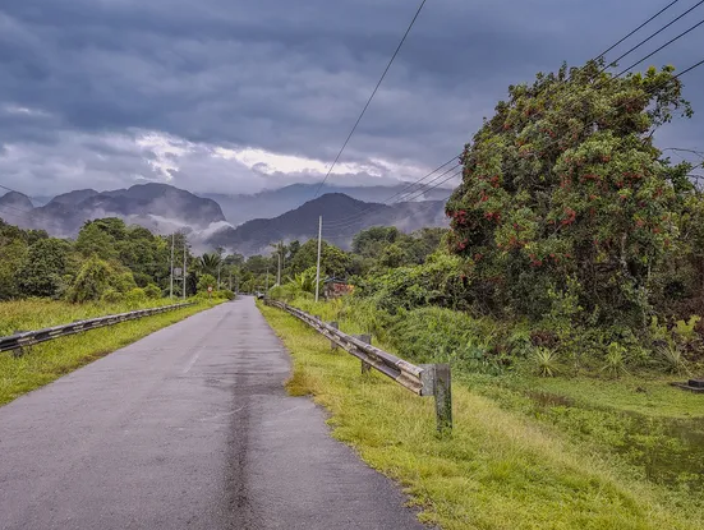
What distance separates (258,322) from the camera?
2894 centimetres

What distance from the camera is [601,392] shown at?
13511mm

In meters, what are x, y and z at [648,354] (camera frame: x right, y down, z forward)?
(9.08, 2.74, 15.98)

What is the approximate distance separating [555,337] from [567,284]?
5.84 ft

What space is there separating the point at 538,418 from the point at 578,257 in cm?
840

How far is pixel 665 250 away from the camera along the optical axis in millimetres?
15559

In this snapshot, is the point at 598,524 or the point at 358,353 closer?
the point at 598,524

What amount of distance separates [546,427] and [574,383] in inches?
221

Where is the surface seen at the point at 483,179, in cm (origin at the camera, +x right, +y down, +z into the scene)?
(474, -308, 1878)

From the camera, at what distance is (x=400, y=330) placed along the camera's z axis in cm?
1987

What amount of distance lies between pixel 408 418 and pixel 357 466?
75.2 inches

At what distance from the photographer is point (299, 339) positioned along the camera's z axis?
18.1m

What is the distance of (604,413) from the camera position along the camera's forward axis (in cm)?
1111

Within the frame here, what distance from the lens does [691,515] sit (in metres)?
5.58

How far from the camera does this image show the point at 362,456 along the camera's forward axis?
5649 millimetres

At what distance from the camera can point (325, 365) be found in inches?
477

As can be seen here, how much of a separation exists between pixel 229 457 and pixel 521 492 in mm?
2953

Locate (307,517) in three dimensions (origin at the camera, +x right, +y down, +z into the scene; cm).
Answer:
(-35, 197, 405)

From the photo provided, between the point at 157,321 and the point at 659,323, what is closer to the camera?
the point at 659,323

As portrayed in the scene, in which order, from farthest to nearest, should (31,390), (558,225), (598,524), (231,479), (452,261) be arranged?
(452,261)
(558,225)
(31,390)
(231,479)
(598,524)

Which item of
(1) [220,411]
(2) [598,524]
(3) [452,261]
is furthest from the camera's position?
(3) [452,261]

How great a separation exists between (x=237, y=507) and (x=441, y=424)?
3.02 meters

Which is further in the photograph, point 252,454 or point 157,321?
point 157,321
